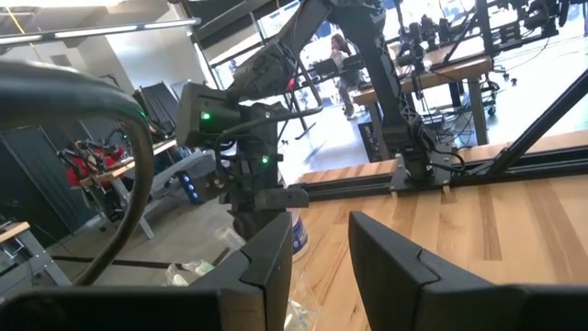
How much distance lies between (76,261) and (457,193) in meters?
4.31

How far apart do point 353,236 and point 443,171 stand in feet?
2.02

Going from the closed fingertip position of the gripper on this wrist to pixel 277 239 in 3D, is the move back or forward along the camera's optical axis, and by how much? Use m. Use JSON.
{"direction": "back", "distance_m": 0.029}

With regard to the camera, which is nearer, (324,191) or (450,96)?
(324,191)

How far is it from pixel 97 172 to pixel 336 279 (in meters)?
3.78

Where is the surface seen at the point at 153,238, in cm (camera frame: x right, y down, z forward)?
(-164.3, 81.0, 342.4)

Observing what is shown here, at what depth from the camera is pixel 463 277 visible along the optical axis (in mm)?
61

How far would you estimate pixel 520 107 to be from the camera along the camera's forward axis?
9.237 feet

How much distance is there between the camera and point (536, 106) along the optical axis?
2708 millimetres

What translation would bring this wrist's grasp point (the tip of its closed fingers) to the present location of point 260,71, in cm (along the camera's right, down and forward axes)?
(-5.5, -14.4, 27.1)

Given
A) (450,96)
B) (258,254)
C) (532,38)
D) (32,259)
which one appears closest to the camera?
(258,254)

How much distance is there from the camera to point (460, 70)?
5.369 feet

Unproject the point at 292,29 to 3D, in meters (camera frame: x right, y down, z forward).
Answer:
(-0.005, -0.198, 0.424)

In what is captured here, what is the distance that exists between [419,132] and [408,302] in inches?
23.42

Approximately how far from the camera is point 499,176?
1.868 feet

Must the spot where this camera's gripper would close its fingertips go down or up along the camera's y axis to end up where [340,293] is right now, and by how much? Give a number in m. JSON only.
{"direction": "down", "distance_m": 0.180}

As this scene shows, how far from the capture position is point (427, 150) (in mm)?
624

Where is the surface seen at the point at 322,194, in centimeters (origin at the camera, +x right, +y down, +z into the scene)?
(6.9, 6.8, 78.3)

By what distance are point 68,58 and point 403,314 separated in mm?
6062

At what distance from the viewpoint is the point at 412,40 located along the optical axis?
5.829ft

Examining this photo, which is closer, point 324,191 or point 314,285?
point 314,285

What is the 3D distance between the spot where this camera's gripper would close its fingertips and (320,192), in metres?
0.69

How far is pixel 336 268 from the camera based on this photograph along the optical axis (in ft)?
1.73

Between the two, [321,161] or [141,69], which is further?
[141,69]

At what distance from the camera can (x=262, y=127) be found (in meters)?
0.39

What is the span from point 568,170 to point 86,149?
422.0 cm

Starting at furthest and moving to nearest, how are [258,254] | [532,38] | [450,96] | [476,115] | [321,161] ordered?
[321,161] → [450,96] → [476,115] → [532,38] → [258,254]
